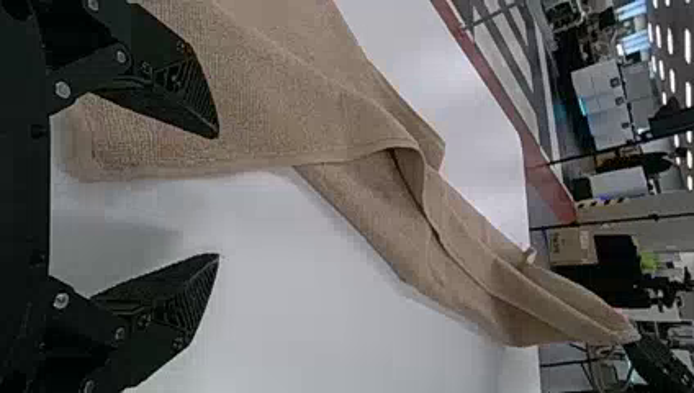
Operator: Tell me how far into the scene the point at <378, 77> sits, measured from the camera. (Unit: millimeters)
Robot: 382
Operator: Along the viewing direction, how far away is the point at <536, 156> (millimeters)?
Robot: 4672
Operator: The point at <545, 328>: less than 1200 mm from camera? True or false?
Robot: true
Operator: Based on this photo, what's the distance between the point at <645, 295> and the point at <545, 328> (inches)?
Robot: 179.6
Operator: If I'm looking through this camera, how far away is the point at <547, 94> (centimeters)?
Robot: 620.1
